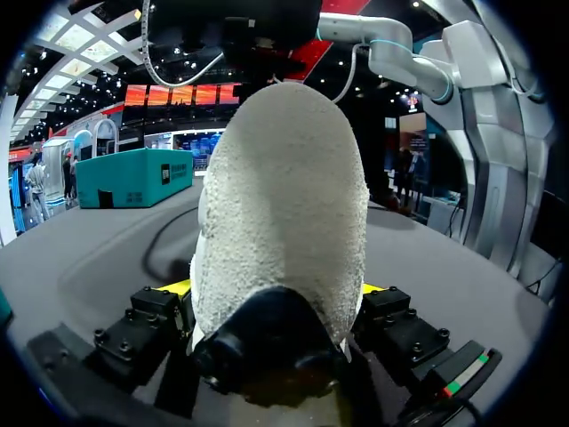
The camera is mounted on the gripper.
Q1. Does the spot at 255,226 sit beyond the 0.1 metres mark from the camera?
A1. no

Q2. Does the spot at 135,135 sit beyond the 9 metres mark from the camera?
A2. no

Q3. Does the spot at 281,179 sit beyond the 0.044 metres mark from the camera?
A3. yes

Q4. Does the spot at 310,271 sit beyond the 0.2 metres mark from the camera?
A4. no

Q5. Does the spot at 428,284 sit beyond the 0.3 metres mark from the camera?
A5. no

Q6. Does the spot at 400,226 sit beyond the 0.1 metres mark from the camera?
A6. yes

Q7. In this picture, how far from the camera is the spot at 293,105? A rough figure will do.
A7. 0.07 metres

